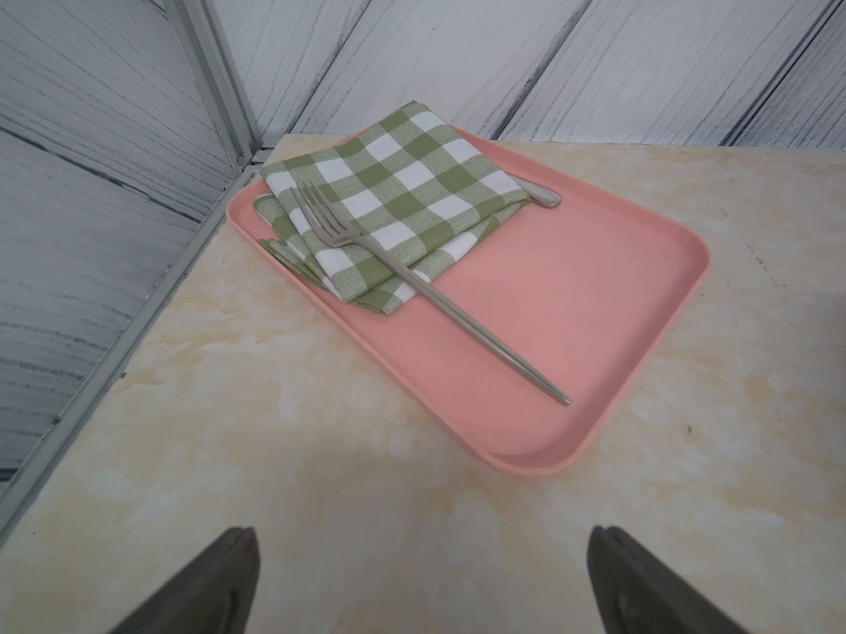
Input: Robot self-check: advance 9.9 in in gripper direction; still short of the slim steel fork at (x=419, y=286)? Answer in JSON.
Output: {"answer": false}
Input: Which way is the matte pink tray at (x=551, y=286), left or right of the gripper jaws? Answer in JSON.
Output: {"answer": "right"}
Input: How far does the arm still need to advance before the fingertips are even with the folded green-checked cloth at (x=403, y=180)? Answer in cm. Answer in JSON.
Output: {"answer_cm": 24.0}
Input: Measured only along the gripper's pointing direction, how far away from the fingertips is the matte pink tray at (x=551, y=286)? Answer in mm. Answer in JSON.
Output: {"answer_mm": 155}
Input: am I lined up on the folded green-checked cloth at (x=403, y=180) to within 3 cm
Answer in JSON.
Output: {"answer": false}
